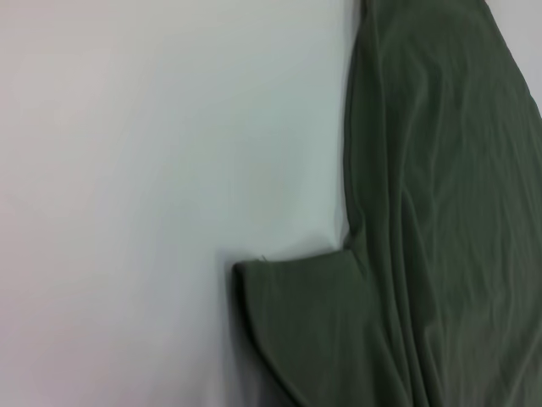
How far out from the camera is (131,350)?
17.2 centimetres

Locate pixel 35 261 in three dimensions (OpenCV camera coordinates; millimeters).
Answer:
(-68, 16, 155)

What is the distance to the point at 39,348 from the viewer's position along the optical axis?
150mm

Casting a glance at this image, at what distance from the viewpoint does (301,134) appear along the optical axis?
0.894 ft

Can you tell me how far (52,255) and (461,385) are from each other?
282 mm

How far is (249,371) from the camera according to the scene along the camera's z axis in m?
0.210

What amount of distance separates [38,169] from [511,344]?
0.399 m

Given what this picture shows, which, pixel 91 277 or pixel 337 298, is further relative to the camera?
pixel 337 298

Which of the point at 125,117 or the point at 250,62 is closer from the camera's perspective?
the point at 125,117

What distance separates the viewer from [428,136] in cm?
39.0

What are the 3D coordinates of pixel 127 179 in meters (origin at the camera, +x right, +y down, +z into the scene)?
(-0.049, -0.010, 0.184)

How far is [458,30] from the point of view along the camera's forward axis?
49.8cm

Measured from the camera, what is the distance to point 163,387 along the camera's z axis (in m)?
0.178

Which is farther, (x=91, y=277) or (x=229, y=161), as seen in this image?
(x=229, y=161)

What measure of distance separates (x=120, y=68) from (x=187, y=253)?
0.242 feet

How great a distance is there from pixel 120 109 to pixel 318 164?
122 mm

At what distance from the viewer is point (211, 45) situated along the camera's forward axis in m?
0.233
